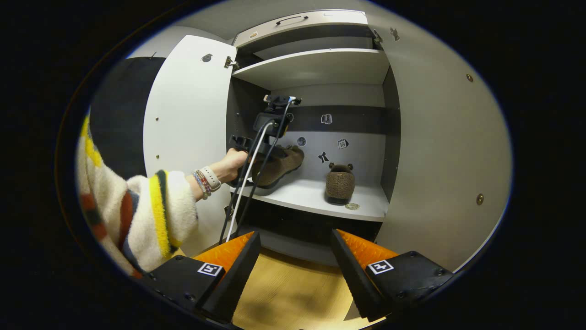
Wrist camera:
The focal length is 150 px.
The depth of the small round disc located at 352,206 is 0.32 meters.
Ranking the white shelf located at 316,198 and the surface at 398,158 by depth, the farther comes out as the white shelf located at 316,198.
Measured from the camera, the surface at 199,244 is 0.32 meters away.
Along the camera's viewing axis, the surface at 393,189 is 0.31 meters out.
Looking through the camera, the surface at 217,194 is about 0.40 meters away.
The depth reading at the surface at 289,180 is 0.55 meters.
